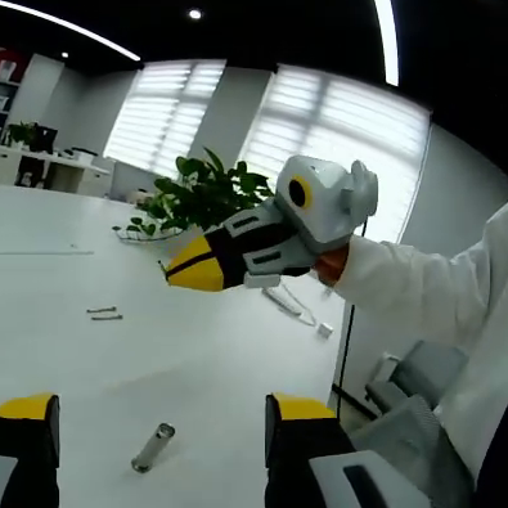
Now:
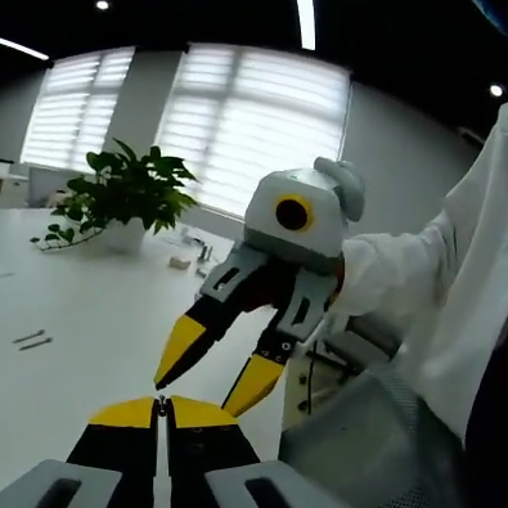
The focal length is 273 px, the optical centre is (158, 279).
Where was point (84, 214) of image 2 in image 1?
[166, 214]
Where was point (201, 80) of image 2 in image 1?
[288, 103]
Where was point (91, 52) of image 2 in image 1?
[183, 59]
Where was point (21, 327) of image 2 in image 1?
[94, 300]
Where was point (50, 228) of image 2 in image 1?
[133, 220]
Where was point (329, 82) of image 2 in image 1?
[411, 122]
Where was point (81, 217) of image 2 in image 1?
[163, 217]
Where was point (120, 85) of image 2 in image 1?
[209, 97]
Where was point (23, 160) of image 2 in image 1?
[106, 154]
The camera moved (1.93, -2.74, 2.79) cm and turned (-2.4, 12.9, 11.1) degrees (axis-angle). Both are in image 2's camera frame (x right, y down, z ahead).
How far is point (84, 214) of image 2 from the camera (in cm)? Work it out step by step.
Same point in image 1: (166, 214)
Lens distortion: small
Corrected for the turn = (166, 214) rotated by (2.4, -12.9, -11.1) degrees = (90, 206)
Shift in y = 206 - 214 = -8 px, too small to triangulate
Estimated depth ≈ 77.3 cm
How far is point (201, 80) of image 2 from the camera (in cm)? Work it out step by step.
Same point in image 1: (288, 103)
Lens distortion: too large to triangulate
Estimated depth ≈ 223.7 cm
